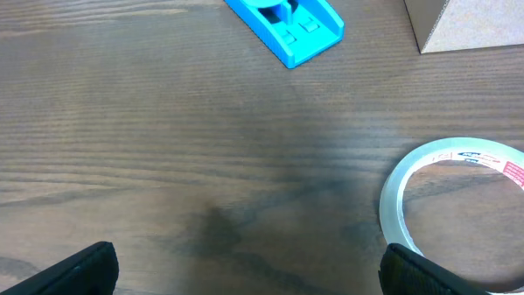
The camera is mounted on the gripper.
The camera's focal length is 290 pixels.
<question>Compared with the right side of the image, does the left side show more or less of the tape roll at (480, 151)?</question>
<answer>less</answer>
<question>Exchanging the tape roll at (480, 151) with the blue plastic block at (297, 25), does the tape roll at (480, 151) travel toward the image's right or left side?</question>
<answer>left</answer>
